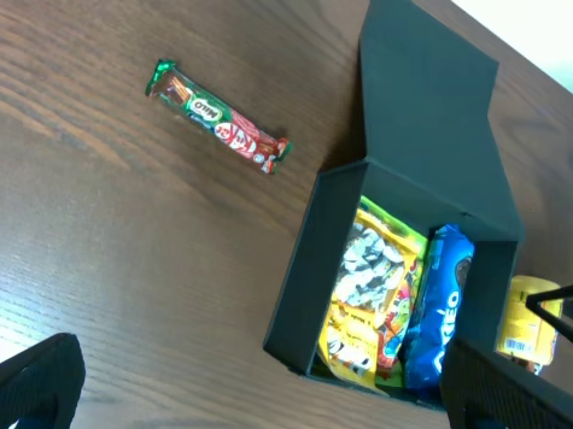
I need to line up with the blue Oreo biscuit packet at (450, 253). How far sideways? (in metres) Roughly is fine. 0.20 m to the right, more or less.
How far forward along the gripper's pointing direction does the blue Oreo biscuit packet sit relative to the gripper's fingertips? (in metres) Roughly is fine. Around 0.28 m forward.
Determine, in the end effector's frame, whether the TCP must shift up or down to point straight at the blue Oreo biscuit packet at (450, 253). Shift down.
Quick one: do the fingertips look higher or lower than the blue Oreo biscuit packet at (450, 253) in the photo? The fingertips are lower in the photo.
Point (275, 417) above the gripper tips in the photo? No.
